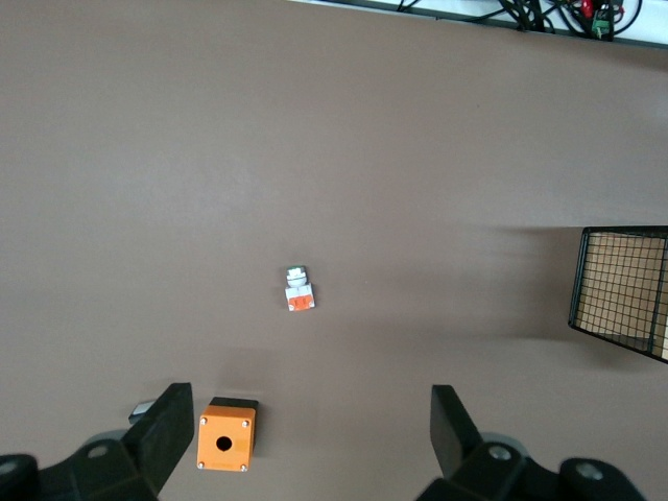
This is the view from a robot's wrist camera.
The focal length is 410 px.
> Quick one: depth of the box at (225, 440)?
56.6 centimetres.
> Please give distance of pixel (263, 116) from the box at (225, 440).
46.8 centimetres.
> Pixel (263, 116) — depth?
59.2 centimetres.
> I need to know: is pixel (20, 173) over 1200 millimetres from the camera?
No.
